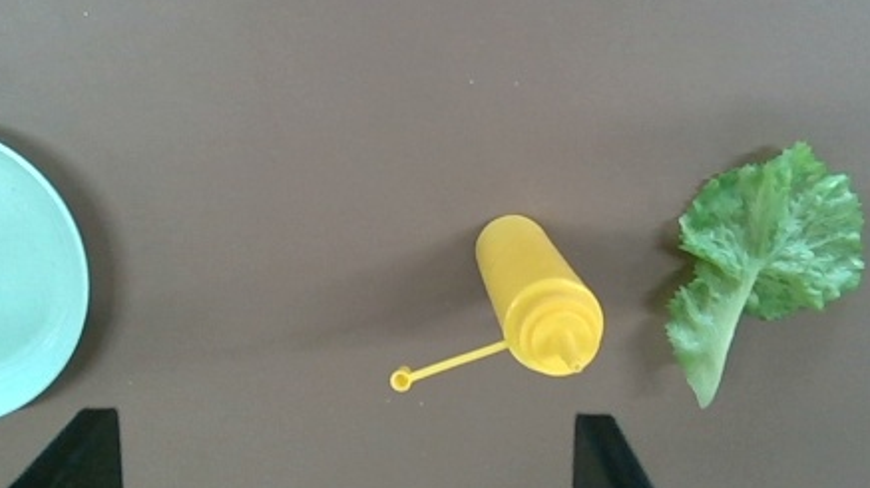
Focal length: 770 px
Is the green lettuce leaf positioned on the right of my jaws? Yes
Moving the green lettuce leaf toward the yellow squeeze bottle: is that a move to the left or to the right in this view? Left
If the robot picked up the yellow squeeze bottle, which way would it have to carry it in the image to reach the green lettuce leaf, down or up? Up
